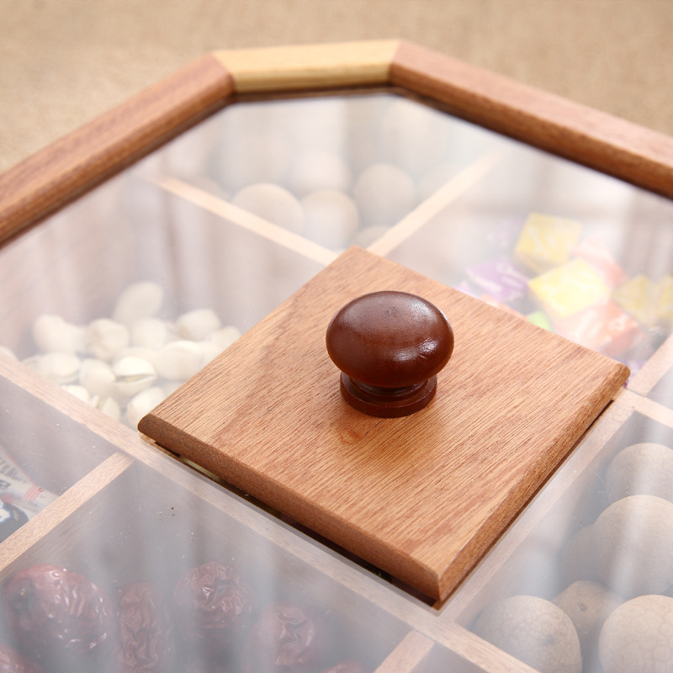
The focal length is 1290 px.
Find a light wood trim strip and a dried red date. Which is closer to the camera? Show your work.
Light wood trim strip: pixel (309, 66), depth ≈ 50.3 cm
Dried red date: pixel (214, 607), depth ≈ 34.0 cm
Comparison: 34.0 < 50.3
Closer to the camera: dried red date
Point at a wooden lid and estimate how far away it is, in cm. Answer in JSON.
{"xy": [391, 460], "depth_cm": 34.6}
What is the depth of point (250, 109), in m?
0.504
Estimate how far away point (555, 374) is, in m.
0.371
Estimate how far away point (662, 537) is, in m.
0.349
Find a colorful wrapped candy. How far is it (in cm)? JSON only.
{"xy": [546, 241], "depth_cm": 44.8}
